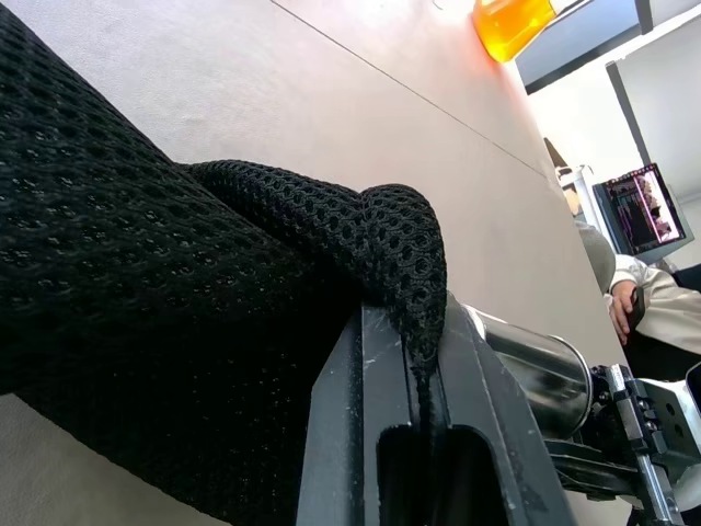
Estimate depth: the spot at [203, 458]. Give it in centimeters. Approximately 8 cm.
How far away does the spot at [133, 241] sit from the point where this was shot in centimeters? Approximately 6 cm.
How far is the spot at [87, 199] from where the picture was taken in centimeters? Approximately 6 cm.
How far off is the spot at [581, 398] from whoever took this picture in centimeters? Approximately 18 cm.
